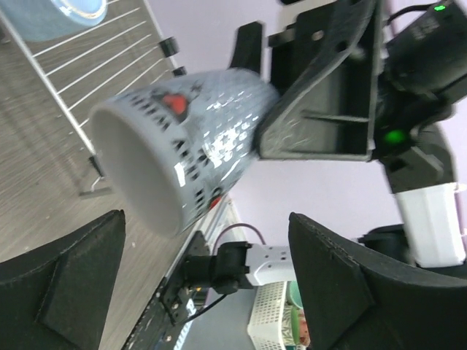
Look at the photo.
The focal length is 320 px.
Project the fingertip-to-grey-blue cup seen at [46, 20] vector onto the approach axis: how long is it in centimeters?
24.7 cm from the fingertips.
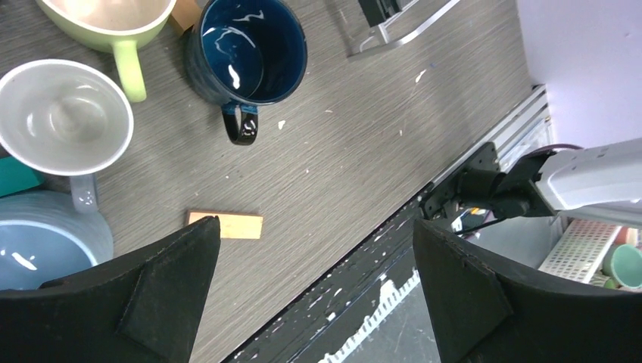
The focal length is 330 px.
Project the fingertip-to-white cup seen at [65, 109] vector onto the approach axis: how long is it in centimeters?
12.6 cm from the fingertips.
